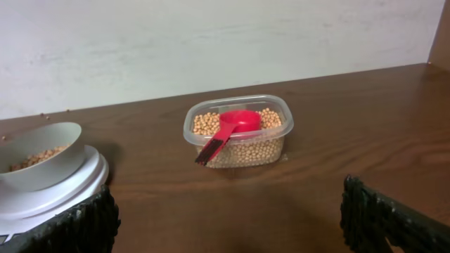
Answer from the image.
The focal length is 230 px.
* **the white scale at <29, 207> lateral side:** left
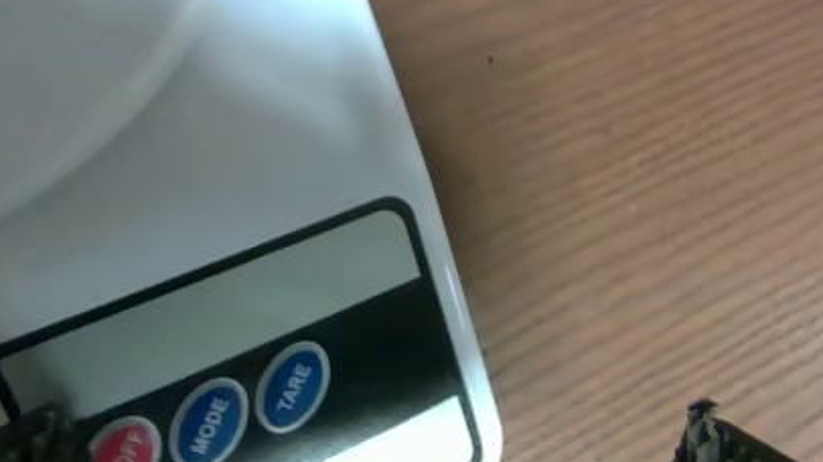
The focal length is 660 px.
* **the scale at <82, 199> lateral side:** left
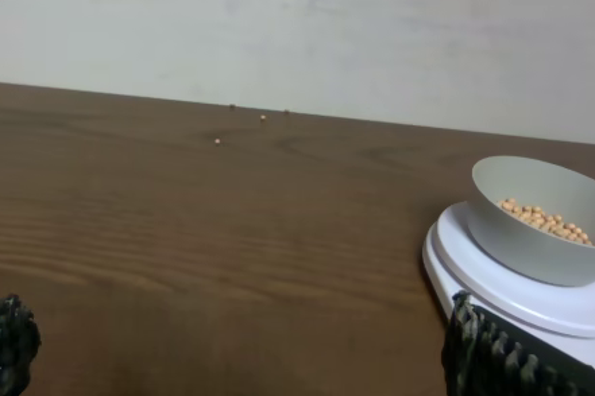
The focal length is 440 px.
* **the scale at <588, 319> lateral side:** right
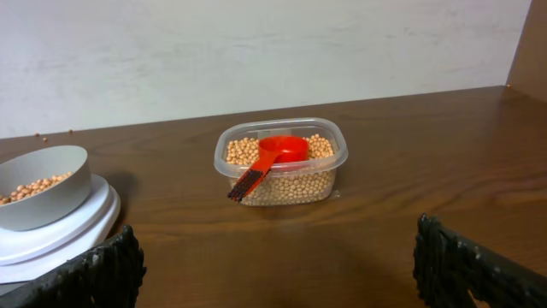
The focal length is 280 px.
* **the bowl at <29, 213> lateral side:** left
